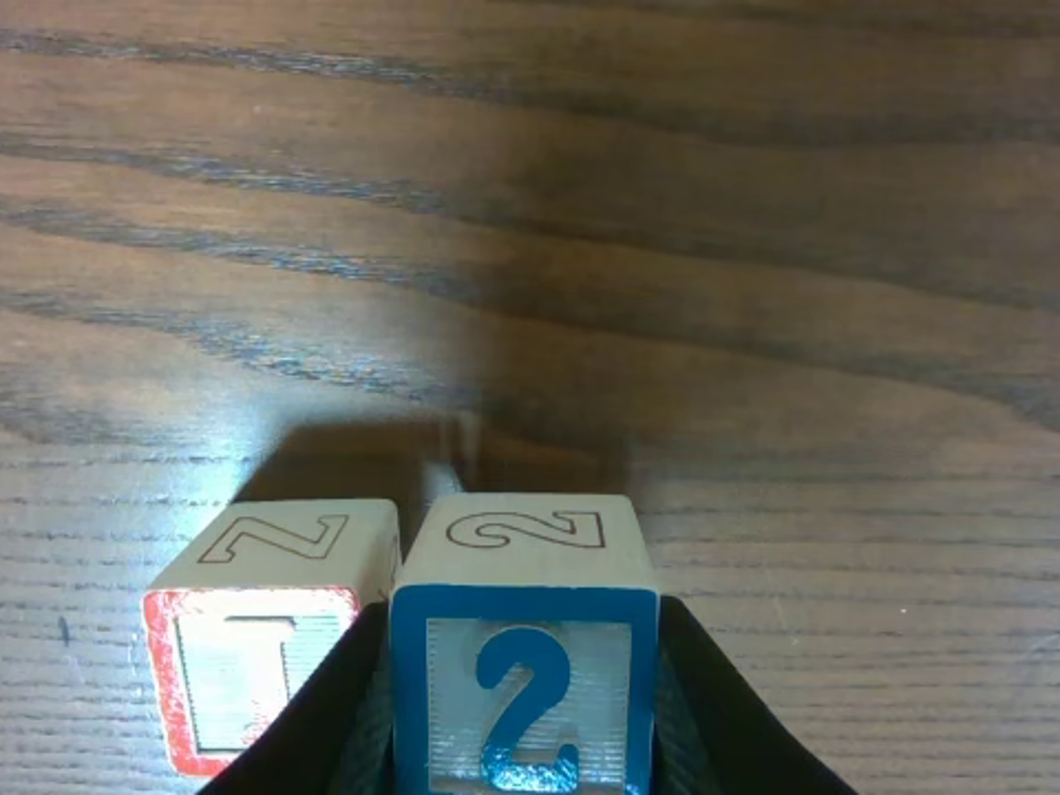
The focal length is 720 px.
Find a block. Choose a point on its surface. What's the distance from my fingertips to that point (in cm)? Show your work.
Where the fingertips would meet: pixel (508, 657), depth ≈ 9.5 cm
Block: pixel (524, 608), depth ≈ 7.4 cm
Forward = object depth - fingertip depth = 7.4 - 9.5 = -2.1 cm
Right of the fingertips ≈ 0.2 cm
Down from the fingertips ≈ -1.3 cm
Straight-line distance = sqrt(forward^2 + right^2 + down^2) = sqrt((-2.1)^2 + 0.2^2 + (-1.3)^2) = 2.5 cm
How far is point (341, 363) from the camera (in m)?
0.117
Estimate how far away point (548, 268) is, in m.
0.113
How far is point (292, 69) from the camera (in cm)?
10.7
